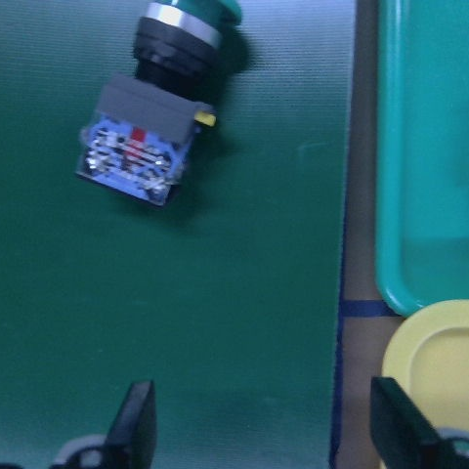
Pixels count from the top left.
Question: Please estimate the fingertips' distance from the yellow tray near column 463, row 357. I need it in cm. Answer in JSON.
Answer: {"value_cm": 15.5}

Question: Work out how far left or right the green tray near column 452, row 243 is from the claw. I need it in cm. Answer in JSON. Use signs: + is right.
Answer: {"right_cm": 11.1}

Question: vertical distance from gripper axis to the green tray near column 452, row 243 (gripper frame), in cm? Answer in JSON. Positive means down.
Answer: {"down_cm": -4.5}

